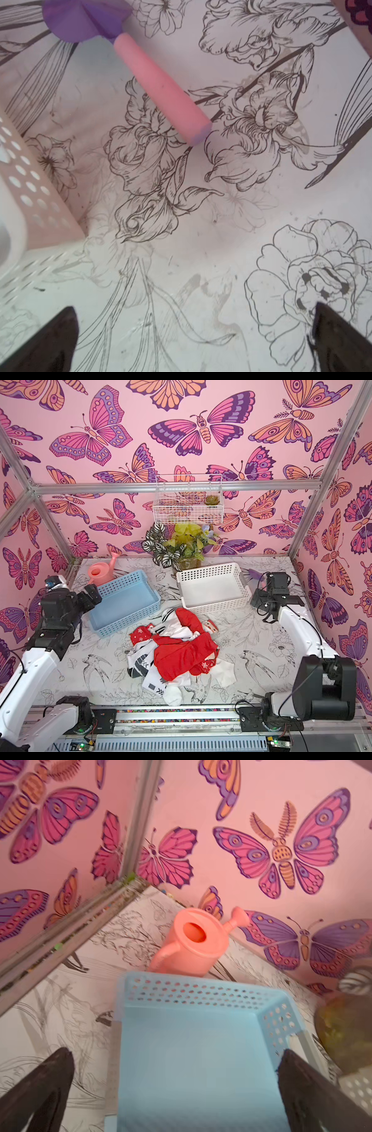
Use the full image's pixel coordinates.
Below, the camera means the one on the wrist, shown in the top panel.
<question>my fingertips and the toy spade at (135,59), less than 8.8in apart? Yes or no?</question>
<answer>yes</answer>
